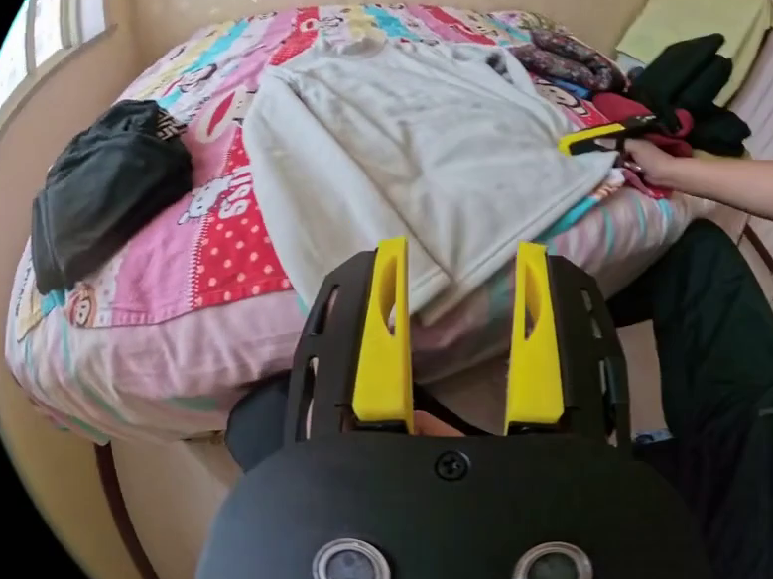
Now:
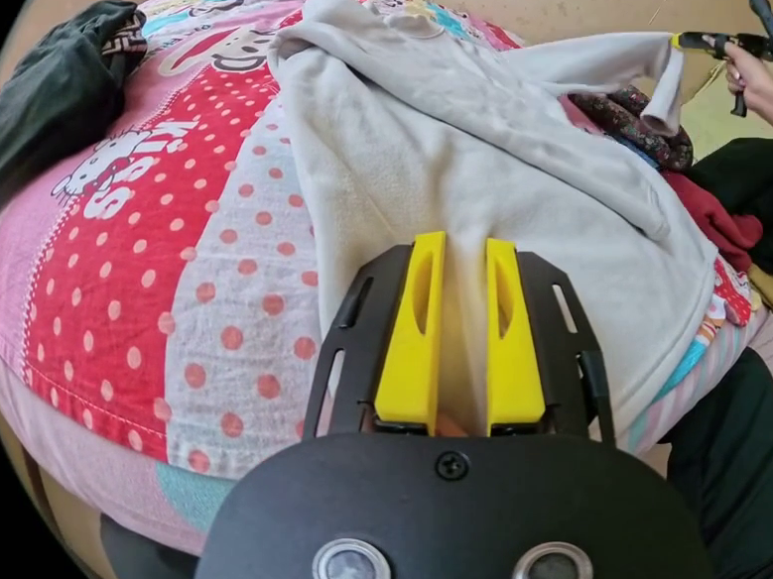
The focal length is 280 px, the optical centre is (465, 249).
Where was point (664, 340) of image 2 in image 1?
[551, 202]
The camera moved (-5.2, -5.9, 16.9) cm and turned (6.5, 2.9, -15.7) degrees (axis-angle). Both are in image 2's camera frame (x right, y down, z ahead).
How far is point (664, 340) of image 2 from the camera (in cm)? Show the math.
Match in image 1: (551, 202)
Lens distortion: too large to triangulate
Depth ≈ 17.0 cm
